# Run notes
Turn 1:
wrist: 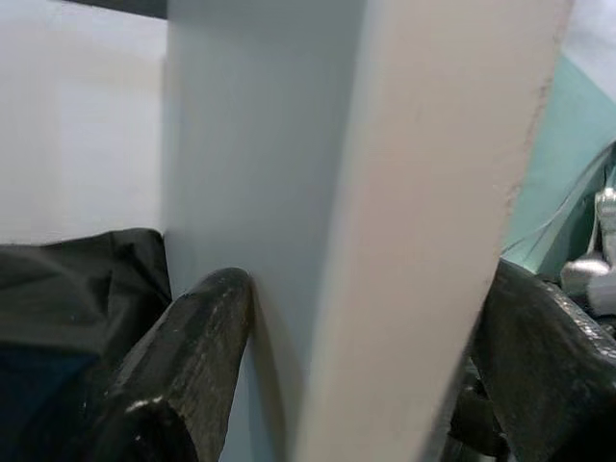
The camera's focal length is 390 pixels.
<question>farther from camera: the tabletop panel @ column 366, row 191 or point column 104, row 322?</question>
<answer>point column 104, row 322</answer>
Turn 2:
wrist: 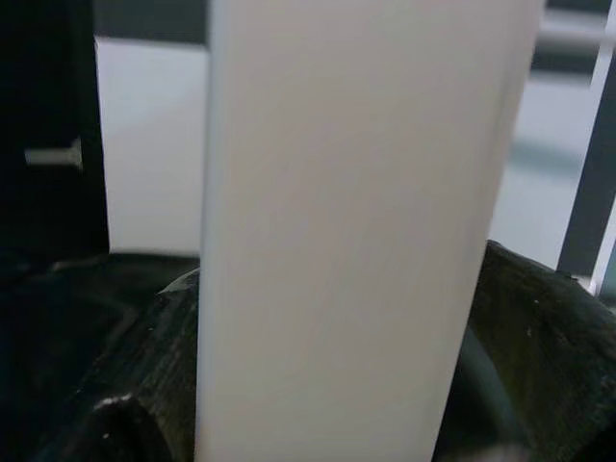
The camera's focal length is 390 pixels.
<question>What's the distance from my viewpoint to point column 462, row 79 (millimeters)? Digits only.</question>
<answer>57</answer>
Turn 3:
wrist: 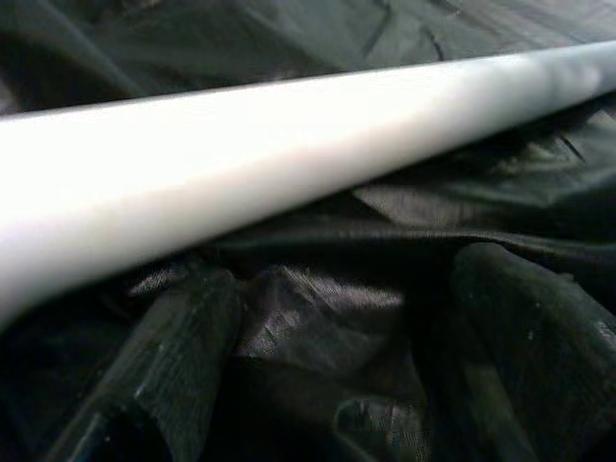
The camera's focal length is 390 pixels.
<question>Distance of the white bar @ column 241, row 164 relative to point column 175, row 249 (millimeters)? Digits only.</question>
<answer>25</answer>
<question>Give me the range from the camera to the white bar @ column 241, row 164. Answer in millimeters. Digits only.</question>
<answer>92</answer>
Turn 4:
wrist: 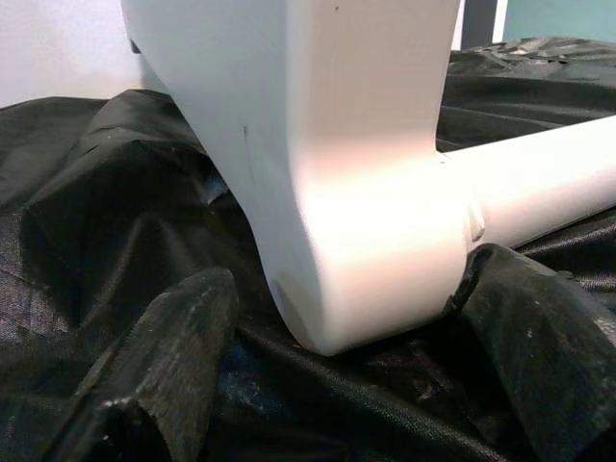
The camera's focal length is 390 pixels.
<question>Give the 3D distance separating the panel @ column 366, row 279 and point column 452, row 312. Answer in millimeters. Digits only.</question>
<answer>25</answer>
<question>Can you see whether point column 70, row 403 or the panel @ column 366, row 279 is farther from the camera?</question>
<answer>panel @ column 366, row 279</answer>
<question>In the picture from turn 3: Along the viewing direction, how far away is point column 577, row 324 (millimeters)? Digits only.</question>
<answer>61</answer>
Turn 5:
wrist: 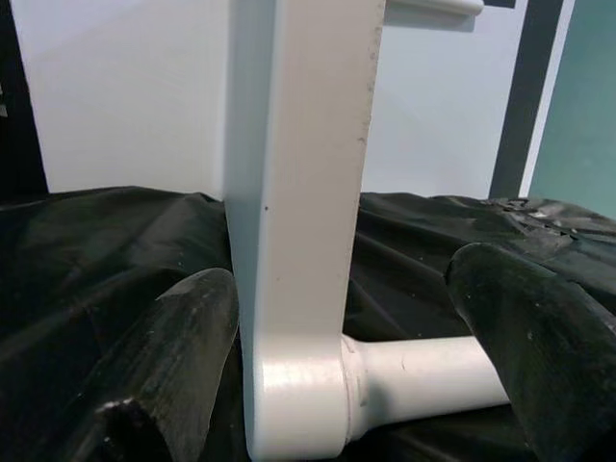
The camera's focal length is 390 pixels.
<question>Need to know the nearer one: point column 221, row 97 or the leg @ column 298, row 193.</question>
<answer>leg @ column 298, row 193</answer>
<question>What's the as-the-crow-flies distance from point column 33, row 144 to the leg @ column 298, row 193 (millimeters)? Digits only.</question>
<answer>507</answer>
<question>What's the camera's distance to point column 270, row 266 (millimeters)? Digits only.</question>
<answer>162</answer>
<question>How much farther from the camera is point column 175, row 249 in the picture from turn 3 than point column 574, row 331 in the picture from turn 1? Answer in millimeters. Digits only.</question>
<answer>28</answer>
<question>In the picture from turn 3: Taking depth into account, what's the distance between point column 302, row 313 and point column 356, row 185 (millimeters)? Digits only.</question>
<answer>42</answer>
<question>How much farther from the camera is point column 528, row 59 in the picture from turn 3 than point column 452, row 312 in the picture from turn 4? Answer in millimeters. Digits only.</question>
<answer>60</answer>
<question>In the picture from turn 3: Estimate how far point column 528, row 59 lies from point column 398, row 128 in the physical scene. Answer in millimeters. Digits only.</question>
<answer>79</answer>
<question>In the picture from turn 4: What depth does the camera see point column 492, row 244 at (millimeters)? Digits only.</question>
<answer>89</answer>
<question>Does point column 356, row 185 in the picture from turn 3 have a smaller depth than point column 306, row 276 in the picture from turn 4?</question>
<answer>Nope</answer>
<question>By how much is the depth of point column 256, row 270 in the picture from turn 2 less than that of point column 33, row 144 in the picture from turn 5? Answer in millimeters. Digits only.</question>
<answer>447</answer>
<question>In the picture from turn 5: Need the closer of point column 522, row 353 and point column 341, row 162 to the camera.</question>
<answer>point column 522, row 353</answer>
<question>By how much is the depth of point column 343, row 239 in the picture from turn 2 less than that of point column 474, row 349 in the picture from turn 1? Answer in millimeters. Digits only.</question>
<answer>23</answer>
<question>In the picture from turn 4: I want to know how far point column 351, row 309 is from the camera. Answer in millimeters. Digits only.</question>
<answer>86</answer>
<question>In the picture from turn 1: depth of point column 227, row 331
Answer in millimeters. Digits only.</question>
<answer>78</answer>
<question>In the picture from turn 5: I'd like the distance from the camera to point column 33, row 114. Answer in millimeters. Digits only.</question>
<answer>499</answer>
